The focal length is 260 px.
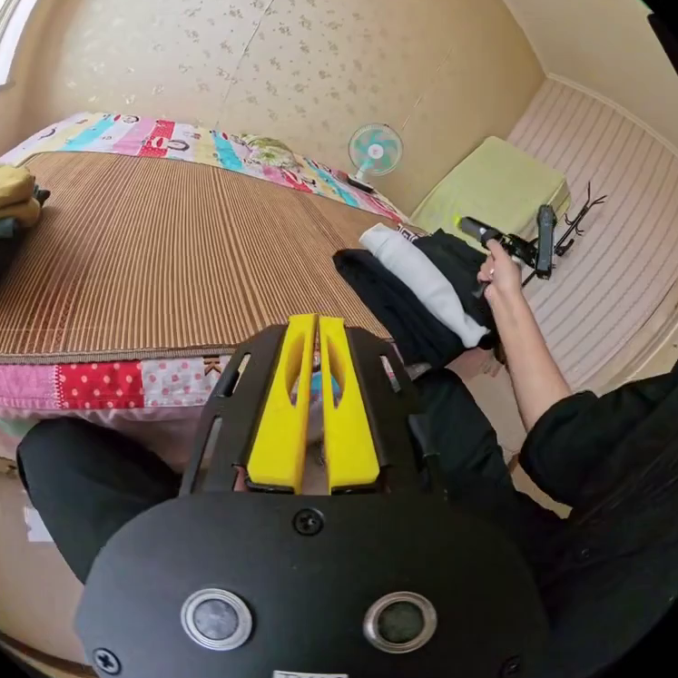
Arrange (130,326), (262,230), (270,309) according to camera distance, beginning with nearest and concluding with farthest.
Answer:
(130,326) → (270,309) → (262,230)

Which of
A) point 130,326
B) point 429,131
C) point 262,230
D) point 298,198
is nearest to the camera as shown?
point 130,326

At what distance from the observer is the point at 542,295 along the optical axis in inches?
79.45

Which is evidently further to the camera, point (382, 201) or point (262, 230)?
point (382, 201)

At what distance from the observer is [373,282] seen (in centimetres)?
62.7

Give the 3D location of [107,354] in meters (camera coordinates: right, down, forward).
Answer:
(-0.295, 0.025, 0.246)

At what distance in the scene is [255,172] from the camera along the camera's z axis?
37.23 inches

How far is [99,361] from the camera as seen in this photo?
23.6 centimetres

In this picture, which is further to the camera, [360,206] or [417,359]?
[360,206]

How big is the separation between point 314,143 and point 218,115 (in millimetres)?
710

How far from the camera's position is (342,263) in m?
0.665

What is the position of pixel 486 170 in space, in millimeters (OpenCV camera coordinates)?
(1429, -1559, 1883)

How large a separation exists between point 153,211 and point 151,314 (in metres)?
0.345

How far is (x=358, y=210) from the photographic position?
1231mm

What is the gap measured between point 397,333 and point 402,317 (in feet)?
0.131

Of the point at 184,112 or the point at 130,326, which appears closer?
the point at 130,326

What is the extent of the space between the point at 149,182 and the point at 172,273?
43.5 cm

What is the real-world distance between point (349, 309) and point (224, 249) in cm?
32.1

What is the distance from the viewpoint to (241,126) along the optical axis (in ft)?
4.000

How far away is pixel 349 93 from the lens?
1.271 meters

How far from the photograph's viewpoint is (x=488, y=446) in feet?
1.567

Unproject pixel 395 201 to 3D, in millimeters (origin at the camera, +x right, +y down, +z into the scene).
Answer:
(560, -1312, 2222)

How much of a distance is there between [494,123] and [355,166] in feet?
5.485
